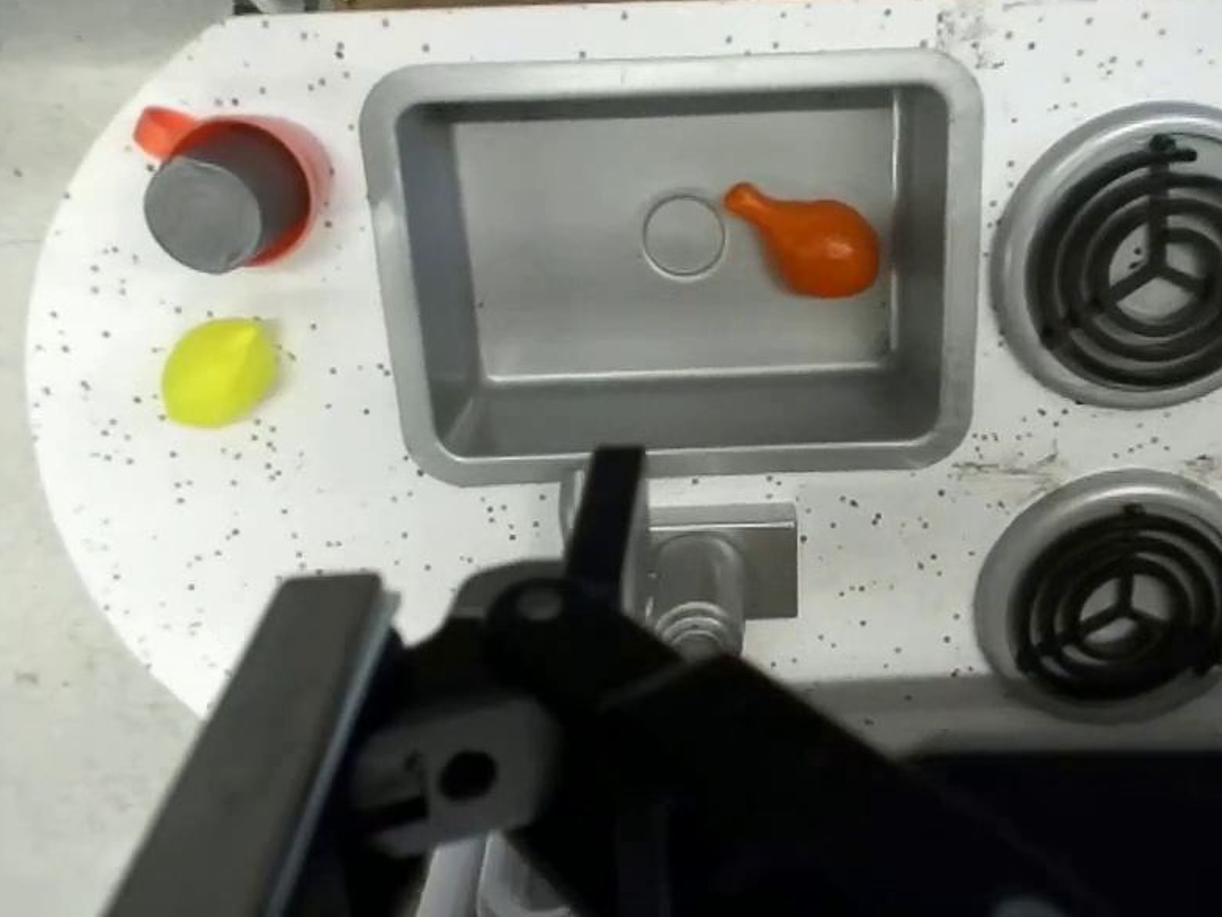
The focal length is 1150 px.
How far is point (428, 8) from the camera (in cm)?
46.5
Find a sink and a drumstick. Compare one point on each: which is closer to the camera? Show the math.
Sink: at (577, 298), depth ≈ 56.7 cm
Drumstick: at (817, 243), depth ≈ 51.2 cm
Compare the depths: 51.2 < 56.7
Answer: drumstick
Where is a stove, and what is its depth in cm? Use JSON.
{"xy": [1155, 257], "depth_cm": 45.6}
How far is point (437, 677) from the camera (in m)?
0.111
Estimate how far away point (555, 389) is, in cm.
56.6
